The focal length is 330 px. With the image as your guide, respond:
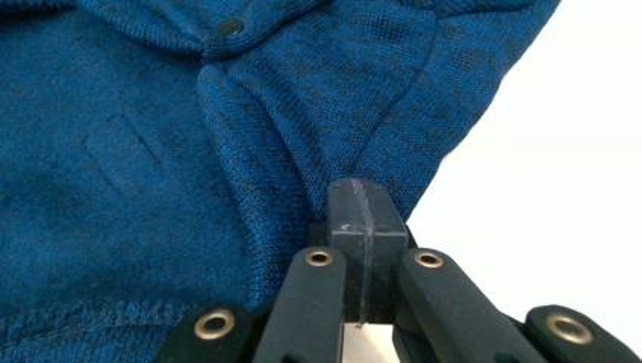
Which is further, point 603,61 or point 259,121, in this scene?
point 603,61

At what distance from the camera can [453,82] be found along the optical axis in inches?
4.87

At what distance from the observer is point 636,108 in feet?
0.430

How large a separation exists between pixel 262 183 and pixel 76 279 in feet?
0.188

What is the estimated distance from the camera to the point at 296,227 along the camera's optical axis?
0.095 metres

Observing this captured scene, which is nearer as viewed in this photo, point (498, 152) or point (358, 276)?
point (358, 276)

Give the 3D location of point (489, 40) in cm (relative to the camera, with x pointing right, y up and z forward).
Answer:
(6.7, 5.6, 12.9)

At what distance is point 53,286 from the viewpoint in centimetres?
8.9

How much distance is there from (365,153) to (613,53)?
0.410 feet

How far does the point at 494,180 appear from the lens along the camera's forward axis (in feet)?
0.405

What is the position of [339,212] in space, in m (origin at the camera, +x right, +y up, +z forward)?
(0.005, -0.008, 0.082)

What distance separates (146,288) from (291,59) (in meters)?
0.100

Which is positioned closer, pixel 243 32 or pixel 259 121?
pixel 259 121

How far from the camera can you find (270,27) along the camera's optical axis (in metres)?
0.143

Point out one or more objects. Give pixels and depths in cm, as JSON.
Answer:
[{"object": "small dark button", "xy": [227, 27], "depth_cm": 14.0}]

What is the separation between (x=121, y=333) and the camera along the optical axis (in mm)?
84

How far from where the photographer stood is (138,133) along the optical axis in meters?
0.122

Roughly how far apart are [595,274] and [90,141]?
18.4 centimetres
